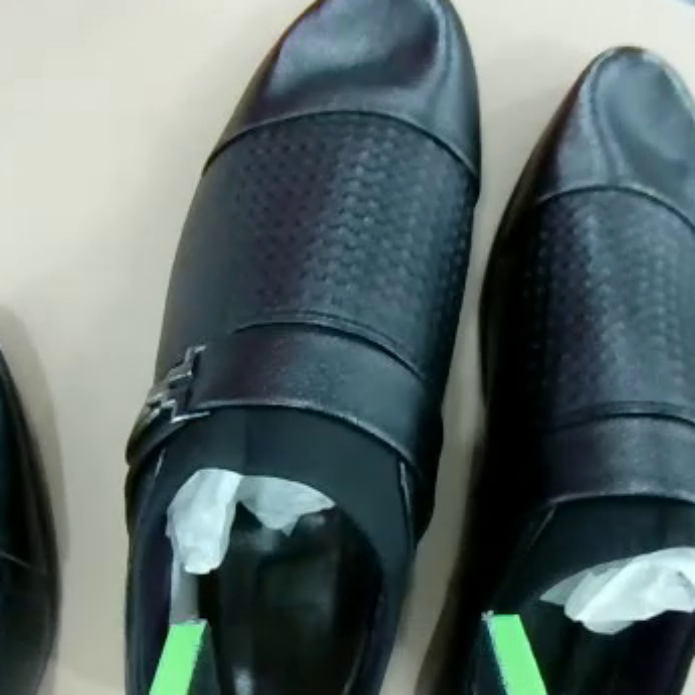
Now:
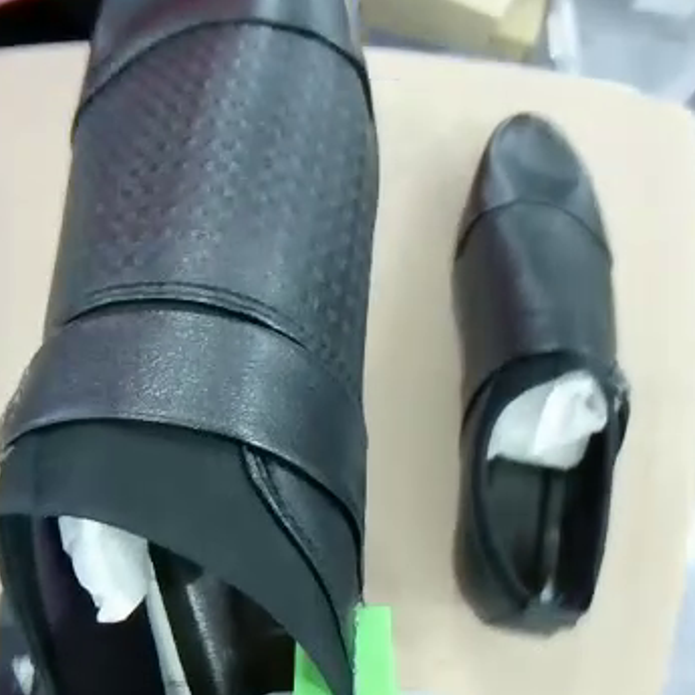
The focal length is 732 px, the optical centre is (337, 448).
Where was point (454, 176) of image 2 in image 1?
[510, 120]
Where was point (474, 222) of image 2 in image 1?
[541, 206]
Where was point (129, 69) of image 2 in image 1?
moved
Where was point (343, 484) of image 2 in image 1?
on the gripper
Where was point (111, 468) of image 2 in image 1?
moved
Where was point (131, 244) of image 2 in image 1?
moved
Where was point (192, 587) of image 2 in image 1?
moved
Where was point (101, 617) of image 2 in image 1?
moved
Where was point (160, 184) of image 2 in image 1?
moved
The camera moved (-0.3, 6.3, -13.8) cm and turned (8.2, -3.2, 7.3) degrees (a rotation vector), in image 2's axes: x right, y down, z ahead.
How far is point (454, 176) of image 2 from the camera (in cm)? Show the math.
Same point in image 1: (510, 120)
Lens distortion: too large to triangulate
Depth: about 39.2 cm
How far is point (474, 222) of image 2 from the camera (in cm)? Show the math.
Same point in image 1: (541, 206)
Lens distortion: too large to triangulate
Depth: about 36.0 cm
